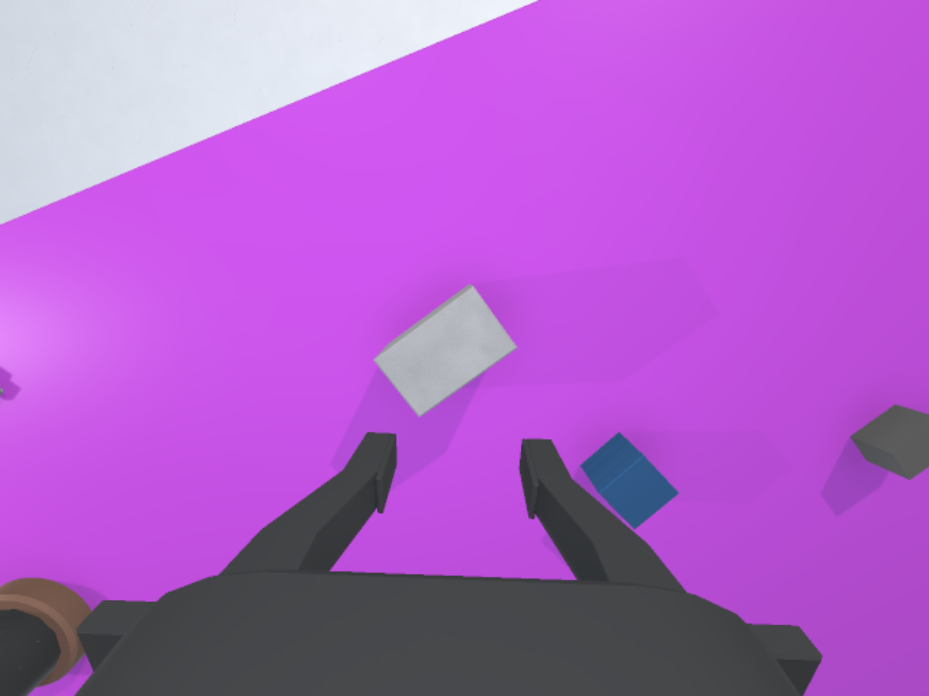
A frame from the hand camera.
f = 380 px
Before grasping the block at pixel (444,351), what lateral and vertical alignment move is needed (millimetres)?
Answer: Aiming the tool tip at the block at pixel (444,351) without moving forward requires 11 mm left and 1 mm up.
Say whether the spot at pixel (694,134) is left of the gripper. Return a boolean.
Answer: False
how to center the jaws on the block at pixel (627,480)? left or right, up or down, how much
[millimetres]
Answer: Relative to where the gripper currently aims, the block at pixel (627,480) lies 116 mm right and 99 mm down.
pointing at the spot at pixel (852,464): required horizontal and vertical move
[millimetres]
Answer: Aiming the tool tip at the spot at pixel (852,464) without moving forward requires 325 mm right and 118 mm down.
Compute the x-y correction (gripper frame, no approach) needed to point the gripper at the spot at pixel (140,197). [millimetres]
Answer: Lining the jaws up with the spot at pixel (140,197) requires a translation of 224 mm left and 90 mm up.
Should the arm shift up or down, in the image from its camera, to be aimed at the spot at pixel (694,134)?
Answer: Pointing the TCP at the spot at pixel (694,134) means moving it in the image up.
Can you confirm the block at pixel (896,441) lies to the right of the end effector? Return a boolean.
Answer: True
